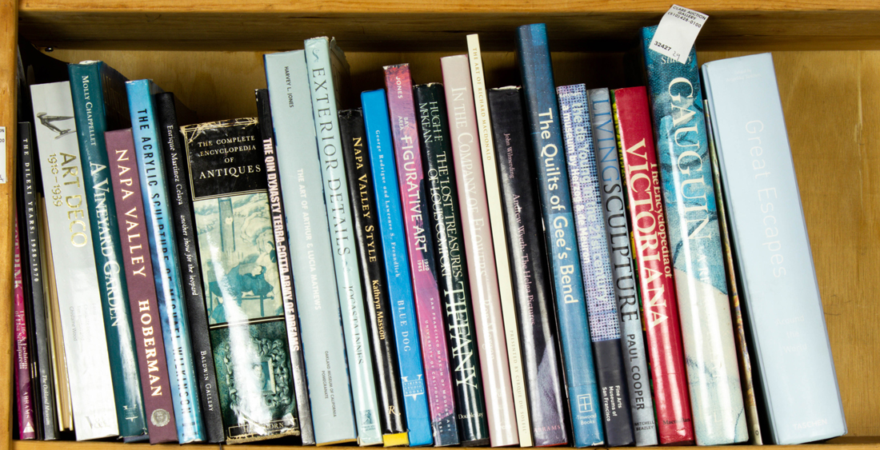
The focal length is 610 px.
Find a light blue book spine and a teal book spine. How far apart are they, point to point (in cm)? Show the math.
Light blue book spine: at (344, 231), depth ≈ 46.0 cm
Teal book spine: at (105, 232), depth ≈ 45.8 cm
Offset across the image ≈ 18.0 cm
Depth offset = 46.0 - 45.8 = 0.2 cm
Total distance = √(offset across the image² + depth offset²) = √(18.0² + 0.2²) = 18.0 cm
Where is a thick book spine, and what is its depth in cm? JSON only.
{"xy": [311, 248], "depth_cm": 45.9}
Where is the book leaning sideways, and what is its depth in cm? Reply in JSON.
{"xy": [774, 252], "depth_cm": 45.0}
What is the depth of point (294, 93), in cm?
46.4
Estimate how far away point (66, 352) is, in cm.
45.2
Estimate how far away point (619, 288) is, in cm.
46.5
